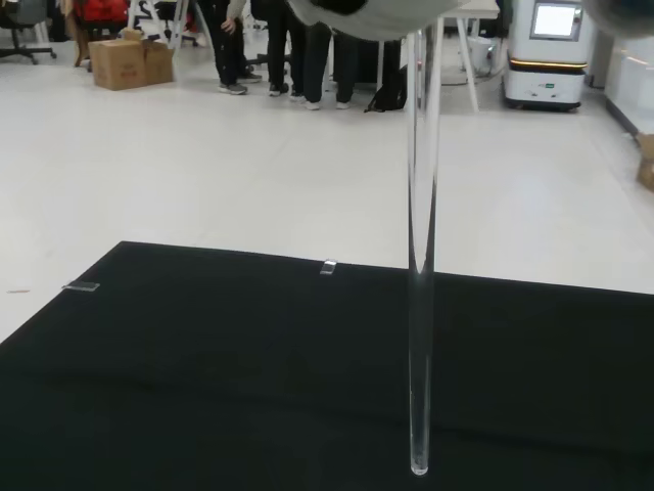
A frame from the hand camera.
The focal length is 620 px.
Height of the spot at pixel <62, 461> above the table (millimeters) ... 0
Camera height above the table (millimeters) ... 429
